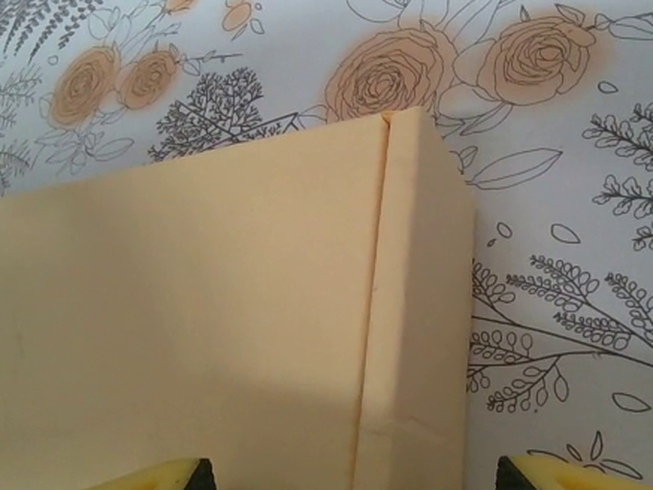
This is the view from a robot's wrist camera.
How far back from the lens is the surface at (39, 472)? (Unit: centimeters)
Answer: The estimated depth of the surface at (39, 472) from the camera is 11.6 centimeters.
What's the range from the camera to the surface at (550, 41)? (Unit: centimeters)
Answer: Relative to the camera, the surface at (550, 41) sits at a depth of 14.4 centimeters.
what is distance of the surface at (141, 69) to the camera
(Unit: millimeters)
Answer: In this image, the depth of the surface at (141, 69) is roughly 233 millimeters.
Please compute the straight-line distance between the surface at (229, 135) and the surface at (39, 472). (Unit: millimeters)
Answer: The distance separating the surface at (229, 135) and the surface at (39, 472) is roughly 113 millimeters.
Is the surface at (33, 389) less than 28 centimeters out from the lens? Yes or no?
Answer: Yes.
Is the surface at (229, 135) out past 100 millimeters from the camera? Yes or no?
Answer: Yes.
